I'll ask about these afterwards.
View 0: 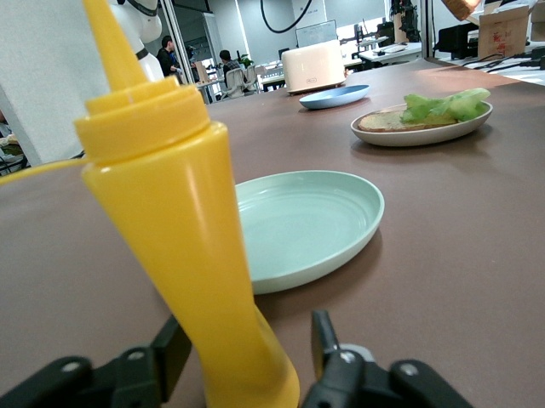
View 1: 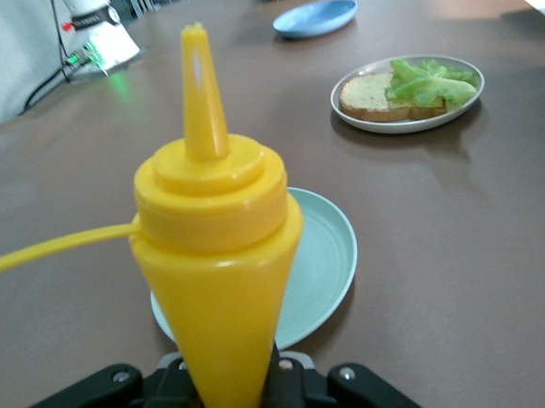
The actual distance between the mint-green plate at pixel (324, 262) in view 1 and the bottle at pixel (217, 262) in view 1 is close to 10.5 inches.
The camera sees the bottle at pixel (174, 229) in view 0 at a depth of 3.7 inches.
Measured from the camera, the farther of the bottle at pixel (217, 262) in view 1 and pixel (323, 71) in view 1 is pixel (323, 71) in view 1.
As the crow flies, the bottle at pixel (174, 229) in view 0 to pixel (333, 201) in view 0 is 9.8 inches.
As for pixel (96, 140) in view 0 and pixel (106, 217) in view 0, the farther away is pixel (106, 217) in view 0.
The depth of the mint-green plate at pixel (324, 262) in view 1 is 13.2 inches.
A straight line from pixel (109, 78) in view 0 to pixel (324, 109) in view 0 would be 32.4 inches long.
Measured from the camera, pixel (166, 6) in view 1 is 62.4 inches away.
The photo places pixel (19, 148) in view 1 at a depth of 30.3 inches.
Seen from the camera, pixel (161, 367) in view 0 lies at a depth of 4.7 inches.
